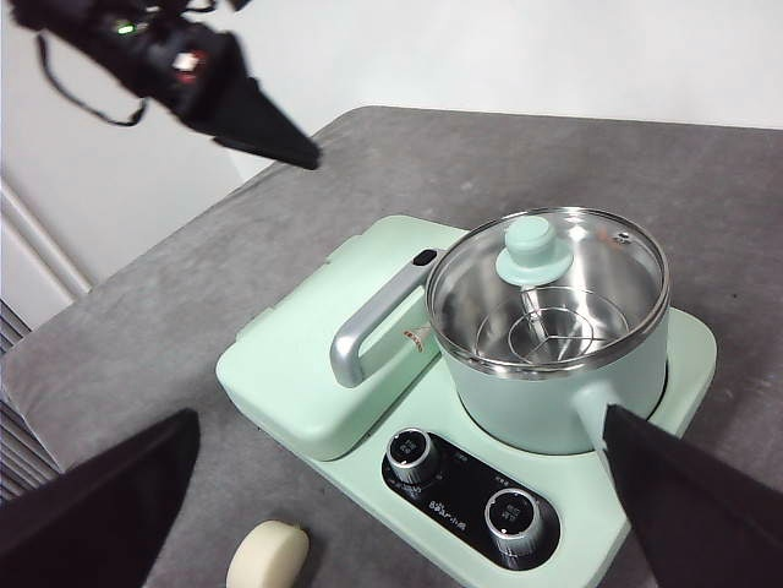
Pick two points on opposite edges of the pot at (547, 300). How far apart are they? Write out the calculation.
Physical size ~ 20.5 cm
Edges: (400, 271), (665, 366)
Size in the image = sqrt((665 - 400)**2 + (366 - 271)**2) = 282 px
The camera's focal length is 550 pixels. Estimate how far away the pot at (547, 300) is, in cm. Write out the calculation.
Distance = focal length * physical size / size in the image = 550 * 20.5 / 282 = 40.0 cm
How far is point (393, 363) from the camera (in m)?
0.435
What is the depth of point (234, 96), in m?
0.360
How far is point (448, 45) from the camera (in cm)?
90.3
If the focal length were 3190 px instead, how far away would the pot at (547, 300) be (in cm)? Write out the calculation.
Distance = focal length * physical size / size in the image = 3190 * 20.5 / 282 = 231.9 cm
